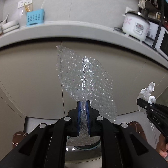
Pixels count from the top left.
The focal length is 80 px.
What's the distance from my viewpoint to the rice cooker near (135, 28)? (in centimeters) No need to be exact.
39 cm
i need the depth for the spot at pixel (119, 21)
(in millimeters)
545 mm
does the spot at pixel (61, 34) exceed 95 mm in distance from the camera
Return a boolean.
true
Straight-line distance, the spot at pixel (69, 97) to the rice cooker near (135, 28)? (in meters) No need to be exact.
0.68 m
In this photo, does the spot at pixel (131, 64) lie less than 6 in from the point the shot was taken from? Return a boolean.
false
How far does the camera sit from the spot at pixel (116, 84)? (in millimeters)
406 mm
